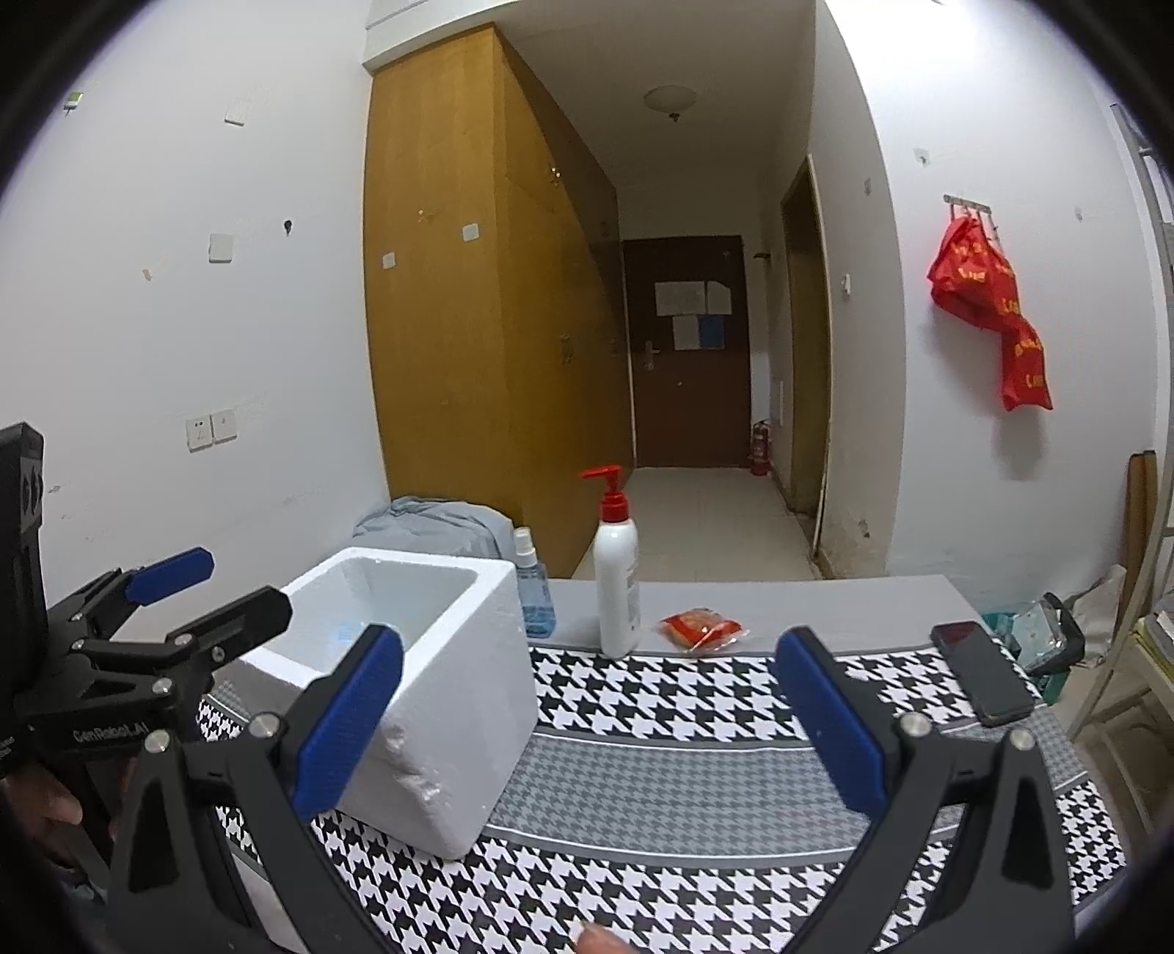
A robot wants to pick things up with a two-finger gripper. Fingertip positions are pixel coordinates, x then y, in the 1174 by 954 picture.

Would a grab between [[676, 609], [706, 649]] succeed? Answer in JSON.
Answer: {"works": false, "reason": "finger_hits_object"}

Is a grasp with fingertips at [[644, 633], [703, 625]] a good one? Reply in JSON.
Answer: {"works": false, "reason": "finger_hits_object"}

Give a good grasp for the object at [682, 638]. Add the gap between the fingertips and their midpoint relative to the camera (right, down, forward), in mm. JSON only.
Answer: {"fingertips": [[683, 658], [750, 633]], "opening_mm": 87, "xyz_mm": [139, 156, 450]}

